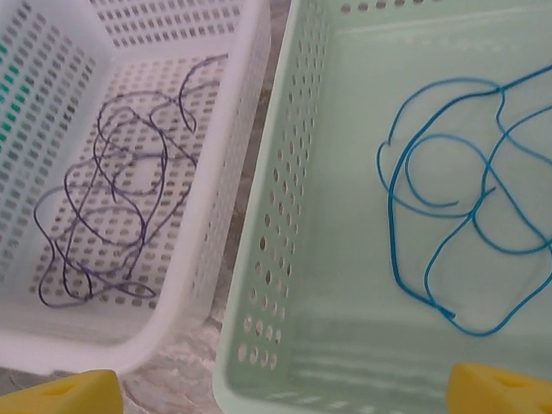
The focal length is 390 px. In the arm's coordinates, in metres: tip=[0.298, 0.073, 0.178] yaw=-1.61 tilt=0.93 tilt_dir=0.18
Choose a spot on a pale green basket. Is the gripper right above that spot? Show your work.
Pale green basket: at (332, 356)
Spot straight below the gripper: (342, 404)
Error right in the picture ≈ -0.014 m
Error up in the picture ≈ 0.031 m
Picture right, in the arm's axes = (cos(yaw), sin(yaw)) = (cos(-1.61), sin(-1.61)) = (-0.039, -0.999)
Picture up, in the arm's axes = (-sin(yaw), cos(yaw)) = (0.999, -0.039)
Move = error right × picture right + error up × picture up = -0.014 × (-0.039, -0.999) + 0.031 × (0.999, -0.039) = (0.032, 0.013) m
Goal = tip + move = (0.298, 0.073) + (0.032, 0.013) = (0.330, 0.086) m
Distance to move = √(0.032² + 0.013²) = 0.035 m
Lined up (within 0.02 m)? 0.035 ≥ 0.02, so no
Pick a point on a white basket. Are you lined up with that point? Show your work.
White basket: at (84, 52)
Spot straight below the gripper: (342, 404)
Error right in the picture ≈ -0.244 m
Error up in the picture ≈ 0.346 m
Picture right, in the arm's axes = (cos(yaw), sin(yaw)) = (cos(-1.61), sin(-1.61)) = (-0.039, -0.999)
Picture up, in the arm's axes = (-sin(yaw), cos(yaw)) = (0.999, -0.039)
Move = error right × picture right + error up × picture up = -0.244 × (-0.039, -0.999) + 0.346 × (0.999, -0.039) = (0.355, 0.230) m
Goal = tip + move = (0.298, 0.073) + (0.355, 0.230) = (0.653, 0.303) m
Distance to move = √(0.355² + 0.230²) = 0.423 m
Lined up (within 0.02 m)? 0.423 ≥ 0.02, so no
